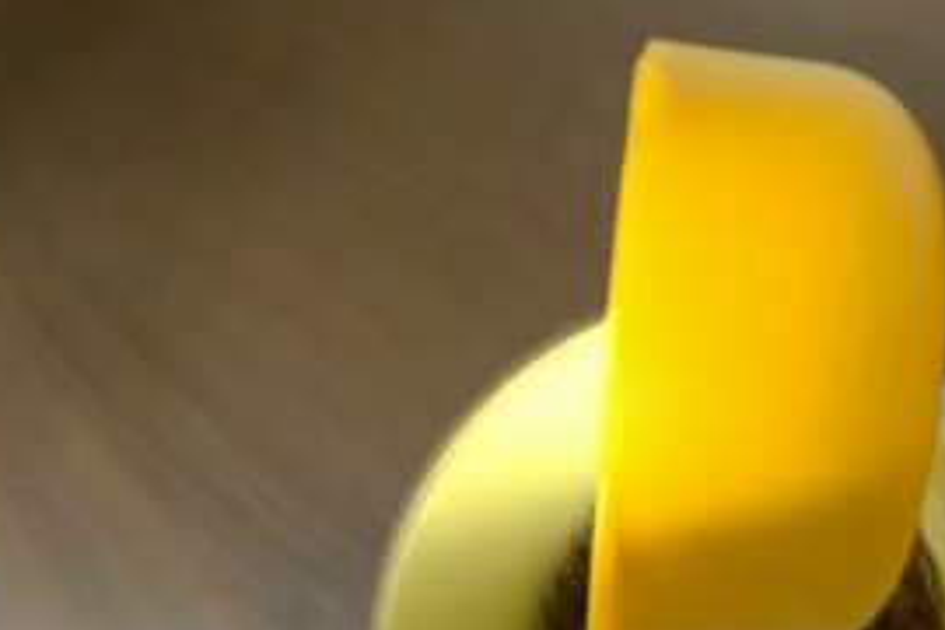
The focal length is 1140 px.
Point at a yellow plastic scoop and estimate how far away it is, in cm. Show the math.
Position in the image: (782, 218)
Edge pixels: (604, 430), (932, 452)
Span in pixels = sqrt((932 - 604)**2 + (452 - 430)**2) = 329 px
Real span ~ 3.4 cm
Depth = focal length * real span / span in pixels = 1140 * 3.4 / 329 = 11.8 cm
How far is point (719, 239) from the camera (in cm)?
11.2
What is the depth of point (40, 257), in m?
0.548
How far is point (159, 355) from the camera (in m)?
0.463
